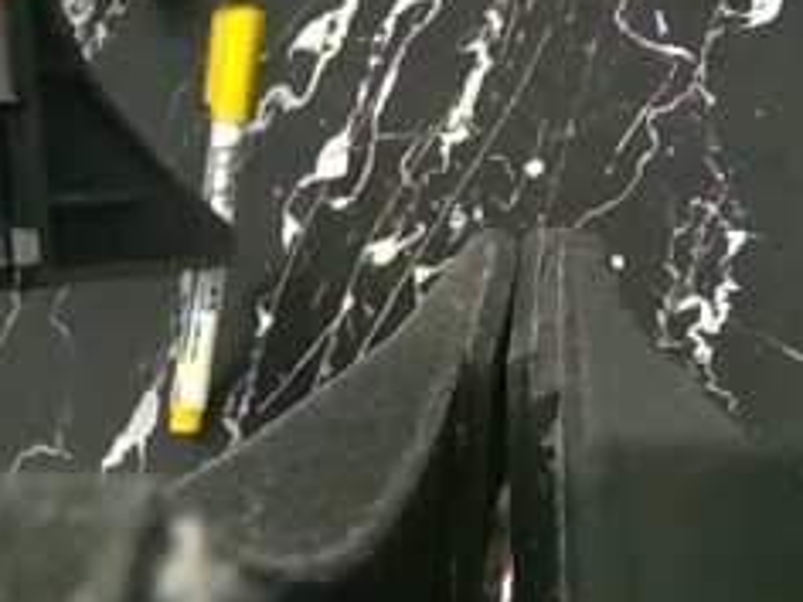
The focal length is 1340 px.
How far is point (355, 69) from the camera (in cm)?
48.8
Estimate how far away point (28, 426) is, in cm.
45.1
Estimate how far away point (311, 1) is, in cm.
51.9
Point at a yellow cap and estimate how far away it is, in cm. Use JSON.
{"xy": [239, 25], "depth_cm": 44.6}
